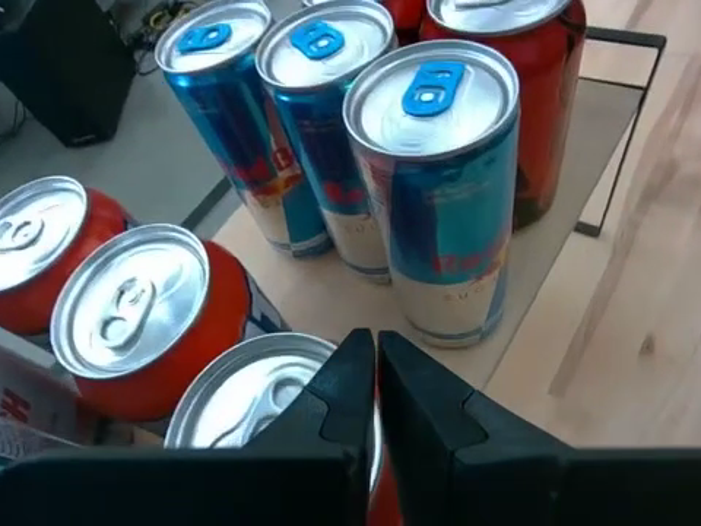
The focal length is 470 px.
(1) What's the depth of the spot at pixel (564, 200) in this frame in centimetres? Round it. Reply in plain English.
Solution: From the lens, the spot at pixel (564, 200) is about 27 centimeters away.
(2) Quick sanity check: the spot at pixel (29, 266) more than 20 centimeters out from the camera?
Solution: no
(3) Say the depth of the spot at pixel (209, 146). Measure in centimetres. Round it. Reply in plain English.
Solution: The distance between the camera and the spot at pixel (209, 146) comes out to 22 centimeters.
(4) Can you tell how far the spot at pixel (352, 38) is from the camera in centimetres? Round it. Reply in plain English.
Solution: The spot at pixel (352, 38) appears at a camera distance of 17 centimeters.
(5) Find the depth of the spot at pixel (40, 72). Measure in centimetres. Round it. Reply in plain English.
Solution: In this image, the depth of the spot at pixel (40, 72) is roughly 185 centimeters.
(6) Give me the depth of the spot at pixel (186, 178). Measure in centimetres. Round it. Reply in plain English.
Solution: From the viewpoint of this photo, the spot at pixel (186, 178) is 188 centimeters away.
(7) Estimate depth: the spot at pixel (663, 171). Measure in centimetres. Round it. Reply in plain English.
Solution: The camera sees the spot at pixel (663, 171) at a depth of 43 centimeters.
(8) How far off is the spot at pixel (352, 38) from the spot at pixel (186, 178) in centimetres? Round it. Reply in plain English.
Solution: The distance separating the spot at pixel (186, 178) and the spot at pixel (352, 38) is roughly 186 centimeters.
